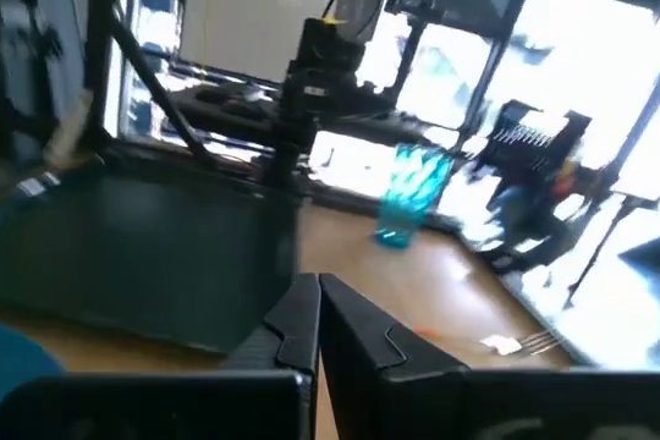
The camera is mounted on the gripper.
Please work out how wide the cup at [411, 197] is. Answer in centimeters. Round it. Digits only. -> 8
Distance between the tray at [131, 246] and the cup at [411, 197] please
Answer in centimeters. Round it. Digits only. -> 42
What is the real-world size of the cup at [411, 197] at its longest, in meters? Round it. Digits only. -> 0.17
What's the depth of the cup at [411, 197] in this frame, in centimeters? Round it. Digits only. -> 62
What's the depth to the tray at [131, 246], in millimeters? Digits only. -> 456
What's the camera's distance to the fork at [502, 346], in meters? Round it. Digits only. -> 0.46
